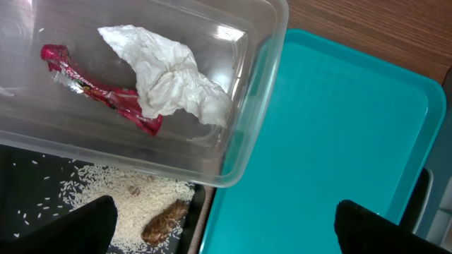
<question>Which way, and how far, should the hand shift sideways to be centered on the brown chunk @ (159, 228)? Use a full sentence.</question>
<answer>Taken left-right from the claw, the brown chunk @ (159, 228) is located 8.8cm to the left.</answer>
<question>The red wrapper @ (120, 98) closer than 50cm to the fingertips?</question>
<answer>Yes.</answer>
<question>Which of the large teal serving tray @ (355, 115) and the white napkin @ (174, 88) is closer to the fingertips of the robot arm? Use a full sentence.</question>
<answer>Of the large teal serving tray and the white napkin, the one closer to the gripper's fingertips is the white napkin.</answer>
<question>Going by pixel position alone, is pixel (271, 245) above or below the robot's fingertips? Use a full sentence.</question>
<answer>Pixel (271, 245) appears below the robot's fingertips in the shot.</answer>
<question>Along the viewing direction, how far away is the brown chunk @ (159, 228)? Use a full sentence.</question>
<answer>From the lens, the brown chunk @ (159, 228) is about 30.0cm away.</answer>
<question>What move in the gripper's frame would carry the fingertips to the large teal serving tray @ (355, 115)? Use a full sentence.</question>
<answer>Measured from the fingertips in the gripper's own frame, the large teal serving tray @ (355, 115) lies 19.3cm to the right, 6.1cm down and 24.4cm forward.</answer>
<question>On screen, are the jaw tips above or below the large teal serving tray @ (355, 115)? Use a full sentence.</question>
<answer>In the picture, the jaw tips are below the large teal serving tray @ (355, 115).</answer>
